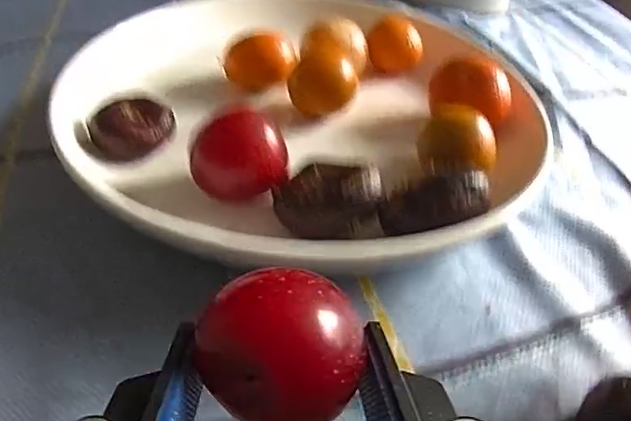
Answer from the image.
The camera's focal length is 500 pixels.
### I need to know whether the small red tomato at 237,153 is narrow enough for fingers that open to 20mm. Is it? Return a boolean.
False

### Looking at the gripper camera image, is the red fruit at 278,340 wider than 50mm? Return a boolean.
False

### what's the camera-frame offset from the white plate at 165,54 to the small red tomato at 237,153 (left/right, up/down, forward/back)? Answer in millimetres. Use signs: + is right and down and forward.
(56, 78, -109)

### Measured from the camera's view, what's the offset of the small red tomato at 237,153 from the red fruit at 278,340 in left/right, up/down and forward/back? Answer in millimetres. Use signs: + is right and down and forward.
(-16, -48, 97)

